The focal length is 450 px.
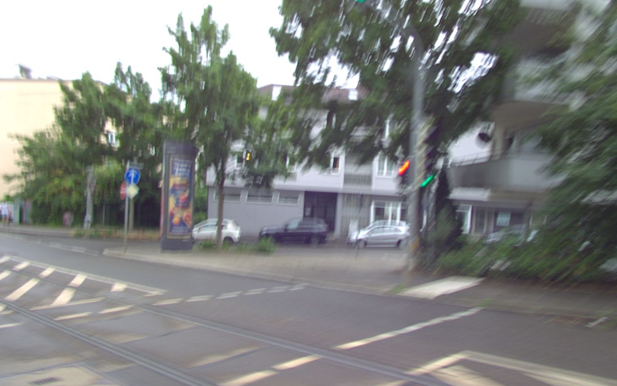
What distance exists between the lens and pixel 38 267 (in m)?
14.5

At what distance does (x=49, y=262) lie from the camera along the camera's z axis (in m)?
16.5

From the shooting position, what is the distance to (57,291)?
32.4 ft

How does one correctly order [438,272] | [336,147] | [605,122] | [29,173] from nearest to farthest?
[605,122]
[438,272]
[336,147]
[29,173]

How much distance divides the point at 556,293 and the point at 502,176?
5821 mm

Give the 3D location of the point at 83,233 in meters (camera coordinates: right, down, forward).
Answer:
(-14.76, 2.57, 29.71)

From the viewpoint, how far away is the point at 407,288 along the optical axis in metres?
10.2

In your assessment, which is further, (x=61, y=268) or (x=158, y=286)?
(x=61, y=268)

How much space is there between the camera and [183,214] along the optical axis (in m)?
20.2

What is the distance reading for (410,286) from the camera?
10.3m

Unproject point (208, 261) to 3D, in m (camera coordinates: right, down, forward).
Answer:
(-3.76, 2.52, 17.01)

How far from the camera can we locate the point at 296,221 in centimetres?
2972

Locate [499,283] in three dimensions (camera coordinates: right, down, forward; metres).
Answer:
(4.66, 2.15, 10.85)

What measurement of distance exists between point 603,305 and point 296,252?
18961mm

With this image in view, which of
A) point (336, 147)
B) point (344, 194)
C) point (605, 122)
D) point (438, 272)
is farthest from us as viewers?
point (344, 194)

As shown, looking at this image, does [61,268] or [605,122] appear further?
[61,268]

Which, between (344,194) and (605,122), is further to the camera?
(344,194)

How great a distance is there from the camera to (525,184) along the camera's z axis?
1378 cm

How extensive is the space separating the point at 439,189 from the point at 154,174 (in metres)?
24.0

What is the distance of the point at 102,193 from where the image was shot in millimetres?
33842

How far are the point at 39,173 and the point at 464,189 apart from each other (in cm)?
3220

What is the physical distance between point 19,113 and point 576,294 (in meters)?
46.8

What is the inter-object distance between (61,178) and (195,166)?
2048 centimetres
